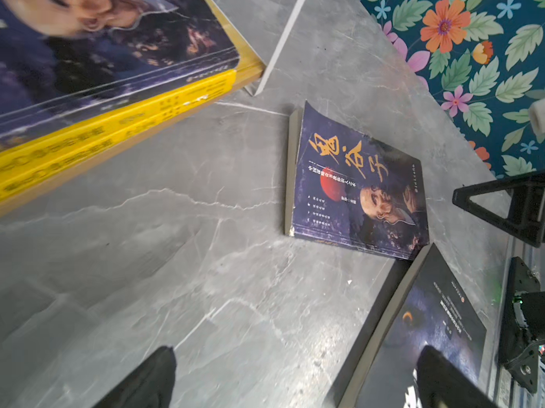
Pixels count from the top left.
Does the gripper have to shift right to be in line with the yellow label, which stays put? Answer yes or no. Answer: no
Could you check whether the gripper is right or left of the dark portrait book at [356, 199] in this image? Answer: left
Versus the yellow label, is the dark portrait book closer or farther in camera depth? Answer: farther
